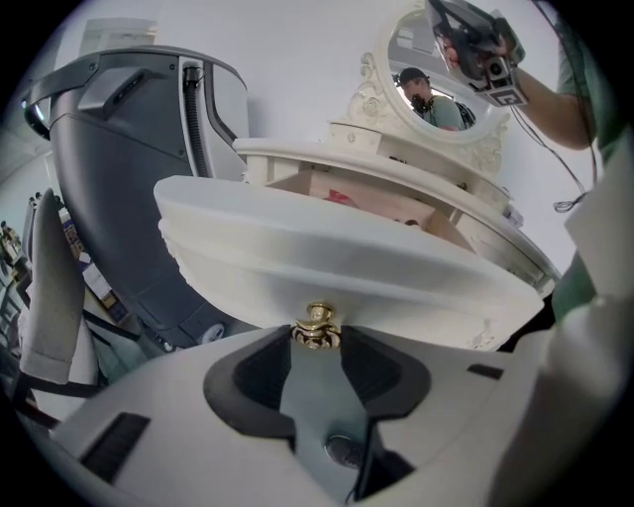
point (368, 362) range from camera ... 6.8 centimetres
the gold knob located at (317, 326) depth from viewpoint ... 8.7 centimetres
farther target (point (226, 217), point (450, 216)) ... point (450, 216)
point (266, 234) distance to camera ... 7.5 centimetres
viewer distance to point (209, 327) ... 52.7 centimetres
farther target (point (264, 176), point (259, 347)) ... point (264, 176)
